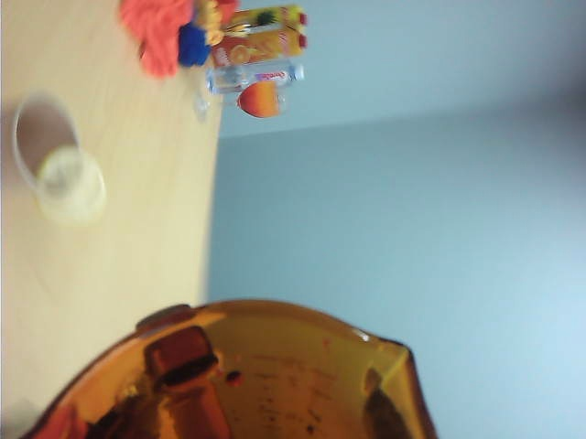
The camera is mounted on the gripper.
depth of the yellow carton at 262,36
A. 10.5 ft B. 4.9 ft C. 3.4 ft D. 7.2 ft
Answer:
C. 3.4 ft
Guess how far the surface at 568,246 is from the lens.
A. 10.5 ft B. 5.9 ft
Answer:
B. 5.9 ft
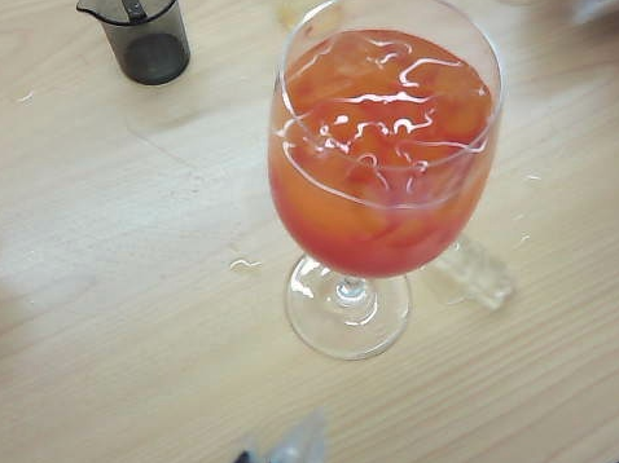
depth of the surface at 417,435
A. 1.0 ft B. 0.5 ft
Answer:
A. 1.0 ft
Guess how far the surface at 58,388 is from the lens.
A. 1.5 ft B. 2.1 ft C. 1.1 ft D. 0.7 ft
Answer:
C. 1.1 ft
